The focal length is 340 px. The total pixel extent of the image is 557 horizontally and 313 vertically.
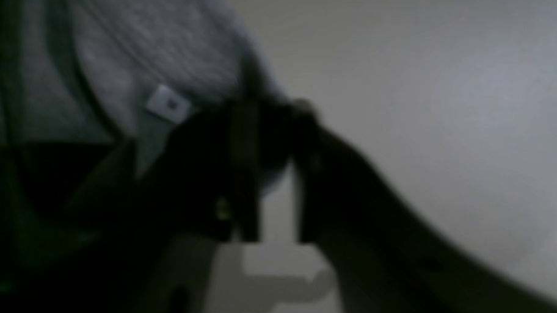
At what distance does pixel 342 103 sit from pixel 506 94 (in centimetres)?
6.5

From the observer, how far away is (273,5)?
137 millimetres

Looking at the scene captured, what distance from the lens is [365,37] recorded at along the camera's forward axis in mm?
136

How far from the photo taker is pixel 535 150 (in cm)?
13.7

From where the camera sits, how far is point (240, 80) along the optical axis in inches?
5.02

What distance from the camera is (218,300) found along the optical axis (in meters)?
0.153

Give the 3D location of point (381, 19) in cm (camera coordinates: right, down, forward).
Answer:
(4.2, -5.6, 13.5)

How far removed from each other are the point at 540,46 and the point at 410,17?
5.2 cm

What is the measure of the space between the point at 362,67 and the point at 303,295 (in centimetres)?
10.2

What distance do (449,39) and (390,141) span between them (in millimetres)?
47

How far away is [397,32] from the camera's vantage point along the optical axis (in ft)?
0.444

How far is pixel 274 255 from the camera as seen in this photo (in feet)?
0.488

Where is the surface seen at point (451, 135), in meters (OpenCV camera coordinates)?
(0.071, -0.009, 0.138)

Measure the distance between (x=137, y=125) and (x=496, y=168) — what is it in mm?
145

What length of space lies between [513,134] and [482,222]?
0.038 m

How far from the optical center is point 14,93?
0.125 m

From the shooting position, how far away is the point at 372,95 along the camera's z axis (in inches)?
5.45

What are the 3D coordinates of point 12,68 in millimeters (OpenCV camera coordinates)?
(-102, -34, 125)
